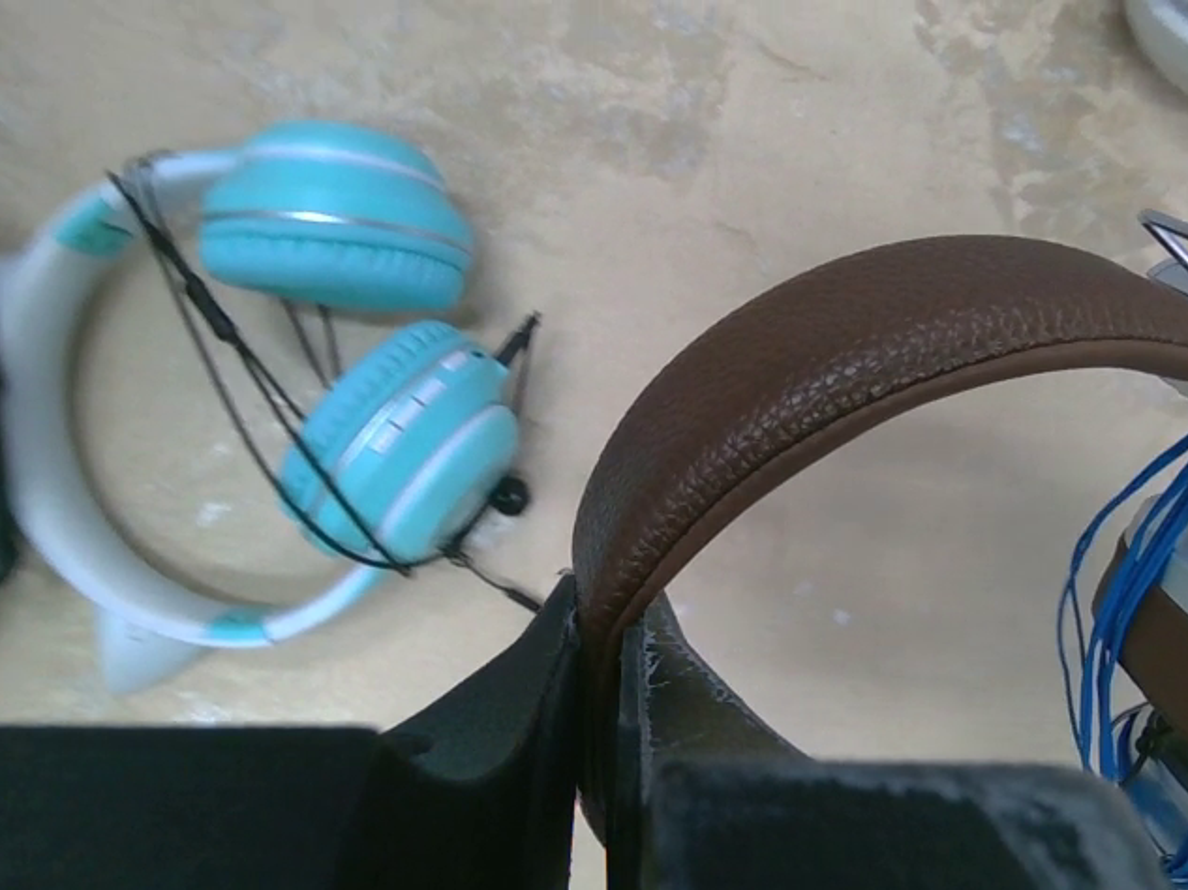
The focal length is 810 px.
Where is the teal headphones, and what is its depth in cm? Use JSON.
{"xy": [331, 224], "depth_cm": 25.0}
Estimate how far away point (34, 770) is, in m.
0.032
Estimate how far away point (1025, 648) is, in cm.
36.5
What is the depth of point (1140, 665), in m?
0.173
